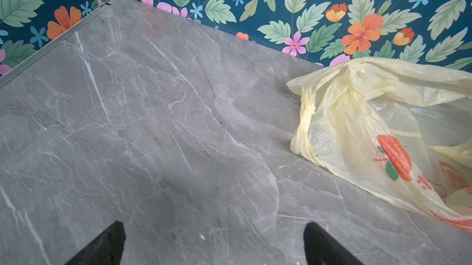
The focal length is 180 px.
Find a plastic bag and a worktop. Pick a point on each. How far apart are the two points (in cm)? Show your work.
Plastic bag: pixel (362, 98), depth ~ 26.1 cm
Worktop: pixel (162, 133), depth ~ 25.2 cm
Difference across the image ~ 28.4 cm
Depth difference = 26.1 - 25.2 = 0.9 cm
Total distance = sqrt(difference across the image**2 + depth difference**2) = sqrt(28.4**2 + 0.9**2) = 28.4 cm
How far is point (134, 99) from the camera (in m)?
0.273
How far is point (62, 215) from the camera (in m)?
0.179
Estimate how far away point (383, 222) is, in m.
0.251
